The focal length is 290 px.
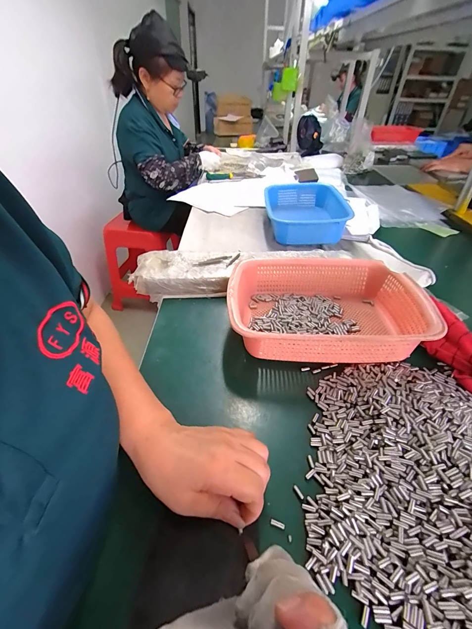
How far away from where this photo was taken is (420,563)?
0.24 m

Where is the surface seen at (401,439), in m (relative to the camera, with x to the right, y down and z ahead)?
(0.184, 0.139, 0.318)

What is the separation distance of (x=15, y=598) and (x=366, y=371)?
401mm

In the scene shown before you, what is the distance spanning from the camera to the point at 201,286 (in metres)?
0.54

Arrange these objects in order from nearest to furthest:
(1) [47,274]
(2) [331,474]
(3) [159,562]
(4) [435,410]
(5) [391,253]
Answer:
1. (1) [47,274]
2. (3) [159,562]
3. (2) [331,474]
4. (4) [435,410]
5. (5) [391,253]

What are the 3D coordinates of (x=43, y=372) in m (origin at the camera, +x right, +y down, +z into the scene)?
(-0.124, 0.037, 0.183)

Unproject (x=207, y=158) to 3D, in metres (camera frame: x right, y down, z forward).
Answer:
(-0.117, -0.641, 1.171)

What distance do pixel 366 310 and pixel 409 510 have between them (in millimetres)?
313

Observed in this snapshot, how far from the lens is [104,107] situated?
5.357ft

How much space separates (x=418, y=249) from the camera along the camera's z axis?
80.5cm

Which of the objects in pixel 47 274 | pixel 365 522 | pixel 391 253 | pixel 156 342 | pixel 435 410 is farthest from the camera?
pixel 391 253

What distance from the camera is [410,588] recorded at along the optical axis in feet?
0.76

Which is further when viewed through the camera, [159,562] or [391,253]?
[391,253]

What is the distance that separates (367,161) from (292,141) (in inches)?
18.40

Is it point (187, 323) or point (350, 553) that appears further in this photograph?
point (187, 323)

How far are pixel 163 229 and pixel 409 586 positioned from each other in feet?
4.30

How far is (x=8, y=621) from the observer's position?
150 millimetres

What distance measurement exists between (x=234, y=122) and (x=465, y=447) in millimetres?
2308

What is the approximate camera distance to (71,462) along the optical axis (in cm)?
18.8

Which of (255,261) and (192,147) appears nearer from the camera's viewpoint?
(255,261)

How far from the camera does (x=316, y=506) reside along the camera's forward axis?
0.28 metres

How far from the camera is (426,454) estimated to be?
30.3cm

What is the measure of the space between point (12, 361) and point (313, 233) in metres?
0.64
